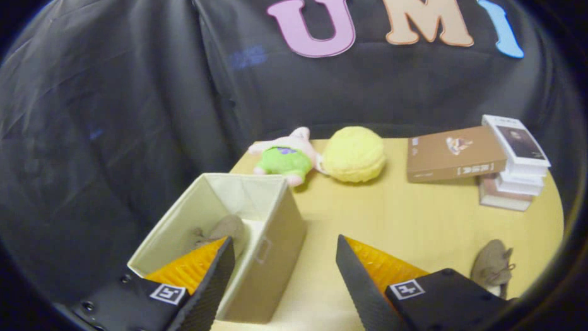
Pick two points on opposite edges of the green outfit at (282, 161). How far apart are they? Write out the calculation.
Actual span: about 12.9 cm
Endpoints: (261, 158), (311, 165)
Span in the image = sqrt((311 - 261)^2 + (165 - 158)^2) = 50 px
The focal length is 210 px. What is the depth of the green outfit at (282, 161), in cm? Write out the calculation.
Distance = focal length * actual span / span in the image = 210 * 12.9 / 50 = 54.2 cm
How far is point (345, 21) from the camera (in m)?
0.520
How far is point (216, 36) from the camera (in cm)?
66.7
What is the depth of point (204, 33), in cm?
66.2
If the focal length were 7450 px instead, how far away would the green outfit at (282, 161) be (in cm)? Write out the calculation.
Distance = focal length * actual span / span in the image = 7450 * 12.9 / 50 = 1922.1 cm
